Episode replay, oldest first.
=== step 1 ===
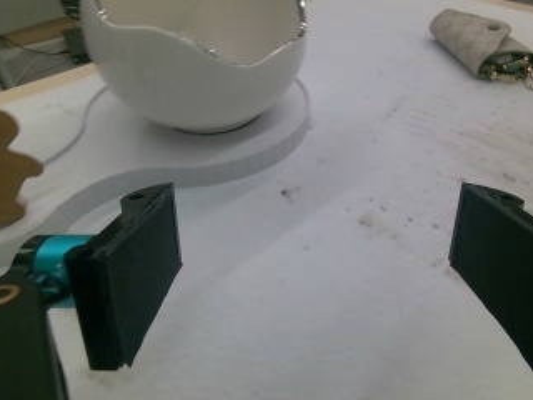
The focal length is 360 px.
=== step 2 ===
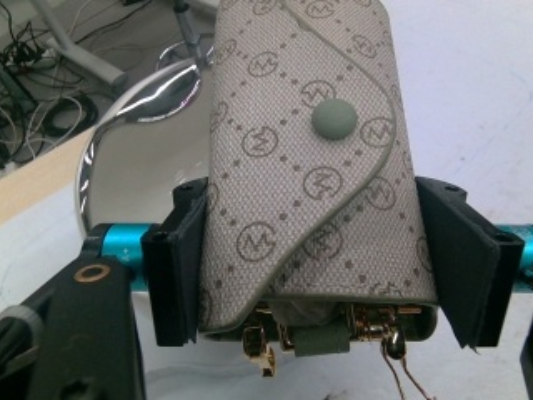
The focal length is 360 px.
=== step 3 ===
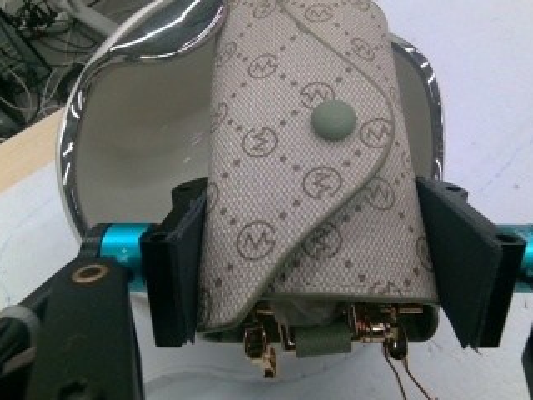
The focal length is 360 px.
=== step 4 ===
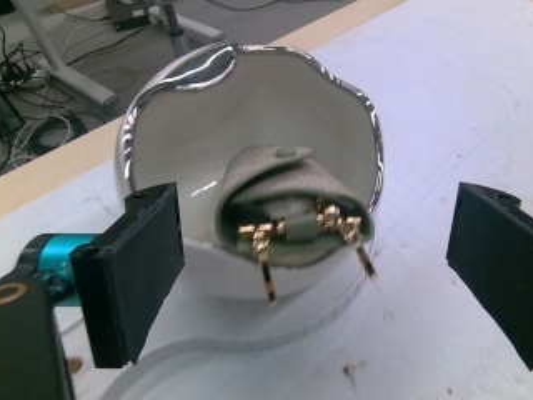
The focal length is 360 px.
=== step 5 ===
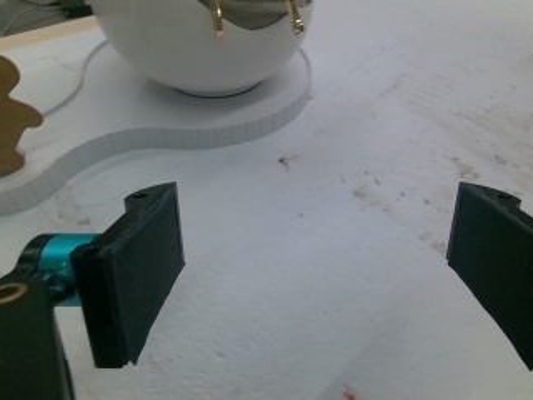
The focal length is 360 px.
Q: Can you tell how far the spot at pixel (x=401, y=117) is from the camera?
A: approximately 262 millimetres
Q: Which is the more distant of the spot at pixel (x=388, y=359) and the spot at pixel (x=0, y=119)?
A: the spot at pixel (x=0, y=119)
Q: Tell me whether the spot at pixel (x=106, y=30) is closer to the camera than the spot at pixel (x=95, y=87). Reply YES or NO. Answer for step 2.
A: NO
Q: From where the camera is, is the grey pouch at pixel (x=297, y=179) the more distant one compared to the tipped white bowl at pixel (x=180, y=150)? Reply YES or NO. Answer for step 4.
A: NO
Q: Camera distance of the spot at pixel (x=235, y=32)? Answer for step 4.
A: approximately 1701 millimetres
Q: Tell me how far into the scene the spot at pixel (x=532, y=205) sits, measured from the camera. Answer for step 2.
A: approximately 229 millimetres
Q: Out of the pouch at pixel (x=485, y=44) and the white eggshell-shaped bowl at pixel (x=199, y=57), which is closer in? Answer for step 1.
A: the white eggshell-shaped bowl
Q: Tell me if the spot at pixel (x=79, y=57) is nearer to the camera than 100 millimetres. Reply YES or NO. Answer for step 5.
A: NO
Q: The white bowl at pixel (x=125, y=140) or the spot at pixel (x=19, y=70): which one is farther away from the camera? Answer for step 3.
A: the spot at pixel (x=19, y=70)
